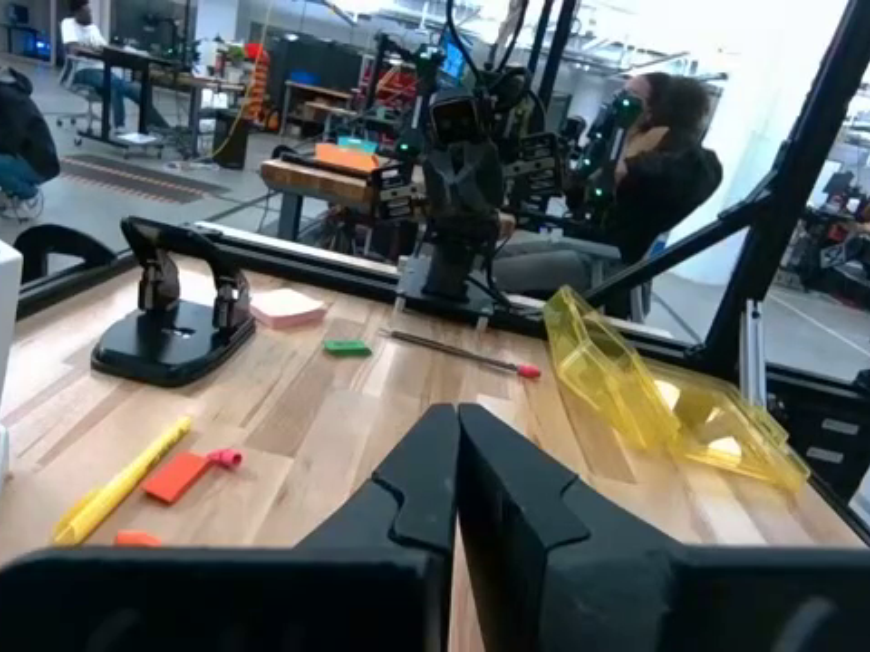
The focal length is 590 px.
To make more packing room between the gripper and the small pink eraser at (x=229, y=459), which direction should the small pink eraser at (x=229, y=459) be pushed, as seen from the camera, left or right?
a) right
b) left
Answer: b
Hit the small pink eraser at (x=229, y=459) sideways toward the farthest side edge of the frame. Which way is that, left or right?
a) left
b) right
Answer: b
